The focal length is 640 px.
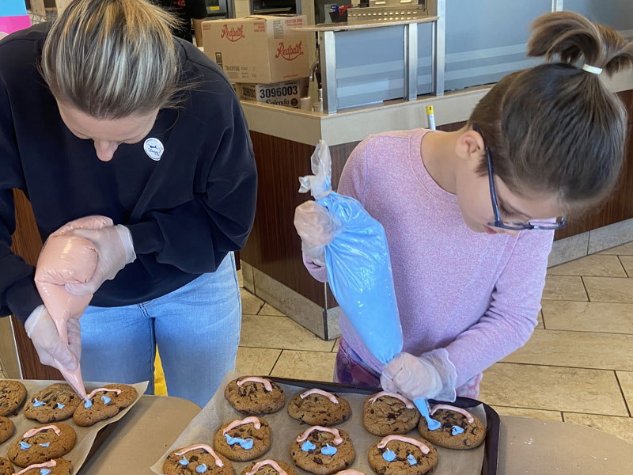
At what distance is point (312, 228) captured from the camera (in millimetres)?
993

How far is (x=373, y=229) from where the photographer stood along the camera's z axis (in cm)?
103

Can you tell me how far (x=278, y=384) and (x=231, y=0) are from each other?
483 centimetres

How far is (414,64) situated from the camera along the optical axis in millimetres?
2614

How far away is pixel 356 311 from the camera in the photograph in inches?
41.8

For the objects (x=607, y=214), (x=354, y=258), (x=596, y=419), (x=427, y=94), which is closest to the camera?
(x=354, y=258)

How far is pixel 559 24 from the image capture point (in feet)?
3.21

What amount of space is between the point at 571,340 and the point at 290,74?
167cm

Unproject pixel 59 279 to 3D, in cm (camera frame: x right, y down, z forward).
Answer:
(-42, 7, 104)

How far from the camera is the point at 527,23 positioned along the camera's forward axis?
3008 mm

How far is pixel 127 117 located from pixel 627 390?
219 centimetres

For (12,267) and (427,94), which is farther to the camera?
(427,94)

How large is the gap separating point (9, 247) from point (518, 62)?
101 inches

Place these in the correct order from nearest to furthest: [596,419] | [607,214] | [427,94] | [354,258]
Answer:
[354,258] → [596,419] → [427,94] → [607,214]

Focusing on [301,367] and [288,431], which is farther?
[301,367]

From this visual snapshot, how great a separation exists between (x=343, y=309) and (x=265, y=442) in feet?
0.86

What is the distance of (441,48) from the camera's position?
2.72 m

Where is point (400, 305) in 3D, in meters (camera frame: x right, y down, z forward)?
(0.16, 0.13, 1.26)

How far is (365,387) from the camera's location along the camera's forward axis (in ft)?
3.88

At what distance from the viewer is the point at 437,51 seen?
2.72 m

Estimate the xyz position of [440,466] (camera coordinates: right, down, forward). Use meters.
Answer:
(0.20, 0.36, 1.03)

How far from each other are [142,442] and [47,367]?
36.0 inches

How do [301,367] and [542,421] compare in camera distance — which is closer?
[542,421]
